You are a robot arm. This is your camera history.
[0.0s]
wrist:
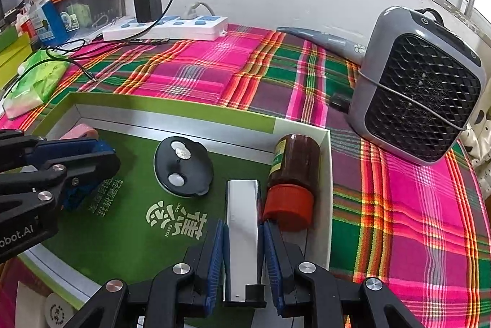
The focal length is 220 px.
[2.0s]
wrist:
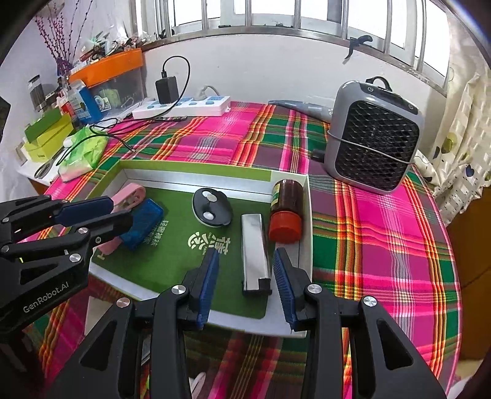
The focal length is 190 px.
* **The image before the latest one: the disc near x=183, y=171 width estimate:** 4.0 cm
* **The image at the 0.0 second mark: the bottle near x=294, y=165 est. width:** 3.0 cm
